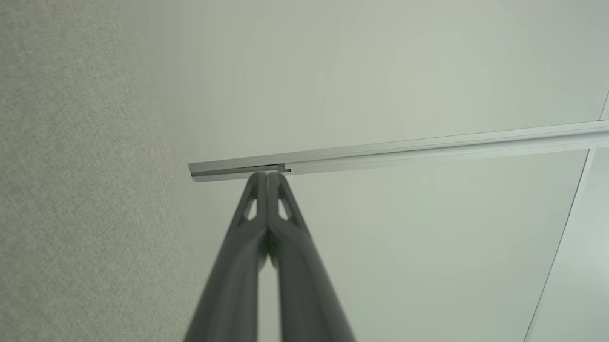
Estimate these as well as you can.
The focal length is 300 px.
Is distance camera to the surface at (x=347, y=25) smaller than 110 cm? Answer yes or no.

yes

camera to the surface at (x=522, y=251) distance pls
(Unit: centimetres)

87.5 cm

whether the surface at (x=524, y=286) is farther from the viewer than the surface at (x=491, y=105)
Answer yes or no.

yes

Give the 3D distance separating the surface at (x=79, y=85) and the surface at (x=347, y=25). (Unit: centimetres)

54.3 cm

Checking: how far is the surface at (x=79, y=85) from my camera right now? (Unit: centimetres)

20.1 cm

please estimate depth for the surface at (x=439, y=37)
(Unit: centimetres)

64.4 cm

